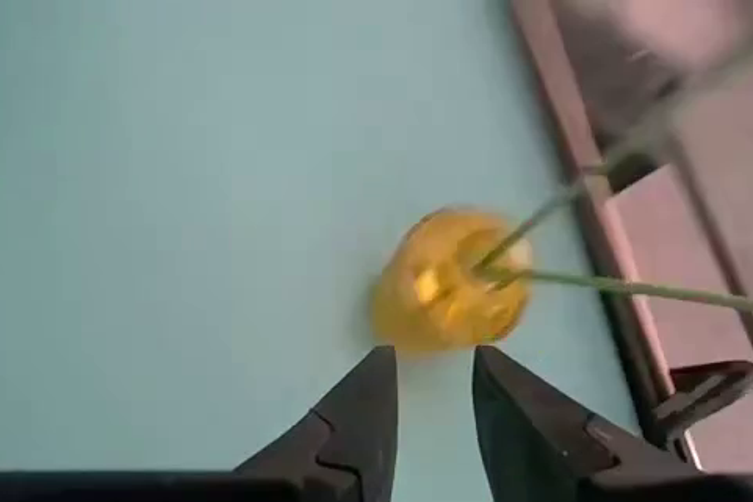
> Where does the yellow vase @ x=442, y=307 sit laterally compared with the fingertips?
Right by 16 mm
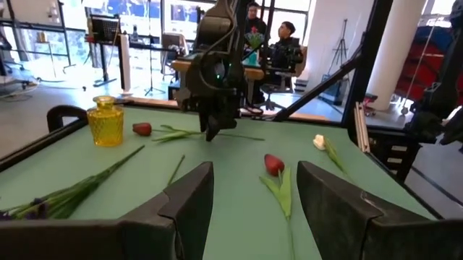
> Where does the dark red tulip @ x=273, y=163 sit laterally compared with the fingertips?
Right by 64 mm
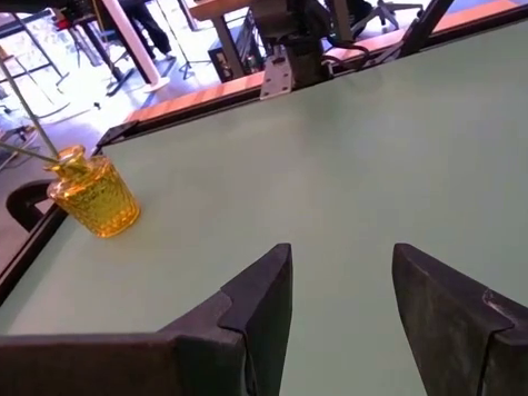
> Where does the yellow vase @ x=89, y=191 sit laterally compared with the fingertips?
Left by 248 mm
